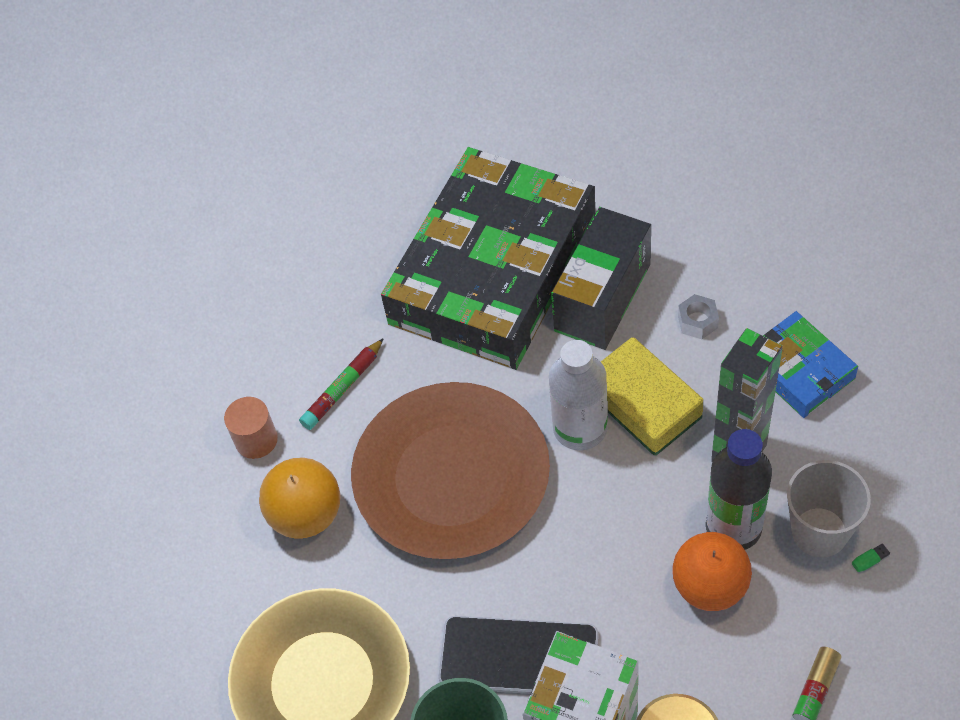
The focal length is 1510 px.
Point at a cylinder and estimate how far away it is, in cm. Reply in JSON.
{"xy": [251, 427], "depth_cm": 151.5}
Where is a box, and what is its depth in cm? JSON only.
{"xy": [601, 277], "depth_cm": 154.7}
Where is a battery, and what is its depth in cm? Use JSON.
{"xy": [817, 684], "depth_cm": 135.8}
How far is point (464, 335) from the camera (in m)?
1.57
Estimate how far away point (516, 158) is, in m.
1.74
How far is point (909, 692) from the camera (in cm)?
136.9
